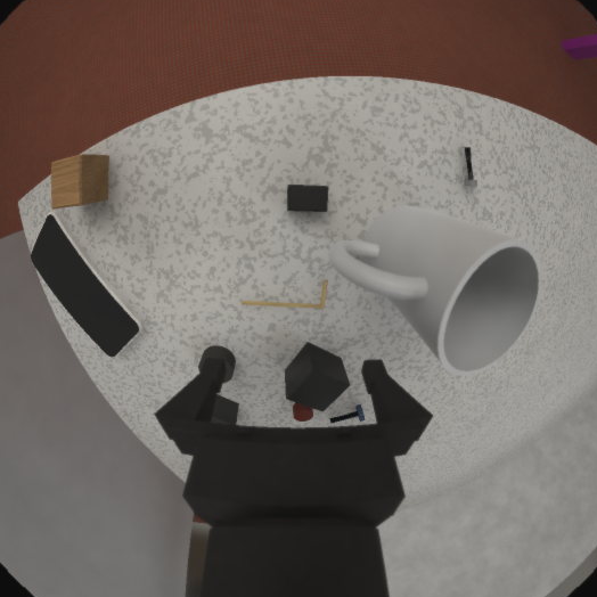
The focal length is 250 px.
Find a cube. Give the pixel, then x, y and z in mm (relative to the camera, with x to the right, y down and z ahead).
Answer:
[315, 377], at (12, 59, 182)

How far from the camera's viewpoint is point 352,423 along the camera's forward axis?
0.273 m

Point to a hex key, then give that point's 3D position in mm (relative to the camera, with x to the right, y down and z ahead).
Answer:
(293,304), at (-4, 5, 193)

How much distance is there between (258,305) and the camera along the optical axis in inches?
7.64

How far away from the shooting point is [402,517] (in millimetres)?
525

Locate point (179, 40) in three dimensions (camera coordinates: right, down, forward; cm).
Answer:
(-52.0, -110.7, 57.3)

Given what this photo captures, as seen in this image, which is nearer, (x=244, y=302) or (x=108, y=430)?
(x=244, y=302)

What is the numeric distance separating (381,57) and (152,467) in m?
1.738

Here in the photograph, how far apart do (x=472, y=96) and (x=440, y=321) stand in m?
0.203

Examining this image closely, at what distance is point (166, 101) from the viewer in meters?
0.714

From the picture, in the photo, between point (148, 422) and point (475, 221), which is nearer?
point (475, 221)

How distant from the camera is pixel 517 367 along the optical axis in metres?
0.275

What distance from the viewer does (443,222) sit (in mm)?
109

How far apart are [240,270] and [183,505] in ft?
3.023

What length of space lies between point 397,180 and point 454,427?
38.5 centimetres

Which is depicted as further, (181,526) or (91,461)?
(181,526)

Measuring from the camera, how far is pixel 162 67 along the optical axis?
24.79 inches

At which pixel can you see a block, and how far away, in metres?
[307,197], 0.146 metres

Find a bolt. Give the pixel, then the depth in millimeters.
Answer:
[359,413], 242 millimeters

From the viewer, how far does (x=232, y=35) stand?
23.72 inches

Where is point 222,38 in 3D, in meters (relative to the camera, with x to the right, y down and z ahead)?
(-0.321, -1.081, 0.602)

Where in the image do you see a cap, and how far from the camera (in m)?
[220, 353], 0.199 m
